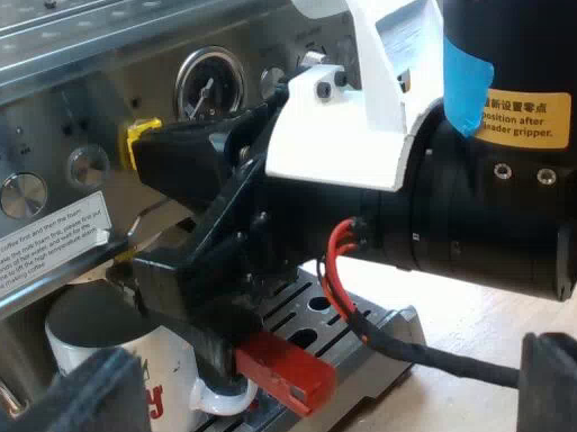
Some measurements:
Input: In this picture, how far from the camera is point (503, 277) (millimeters)?
Output: 213 mm
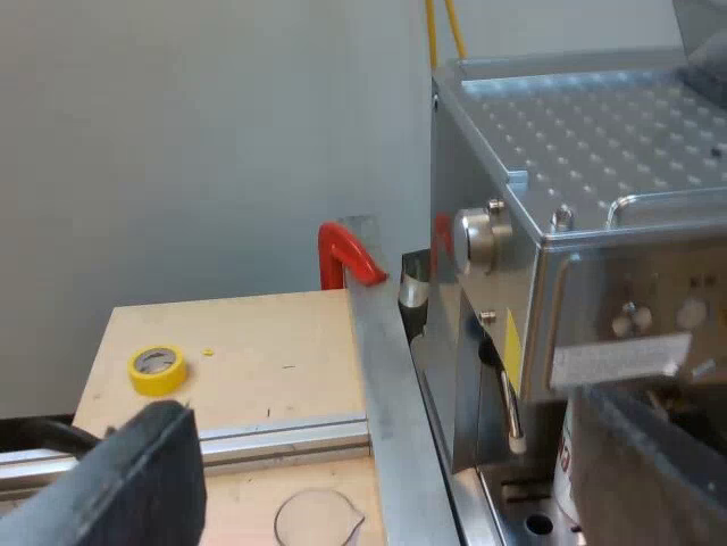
Input: In this picture, how far from the camera is the metal rail at pixel (379, 375) (millimeters)?
Output: 638 mm
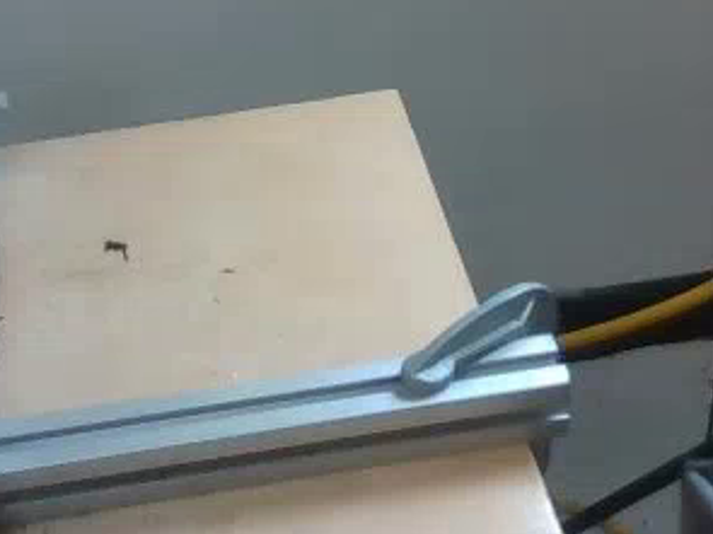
Input: In this picture, how far from the camera is point (535, 192) (millimeters)?
Output: 1518 mm
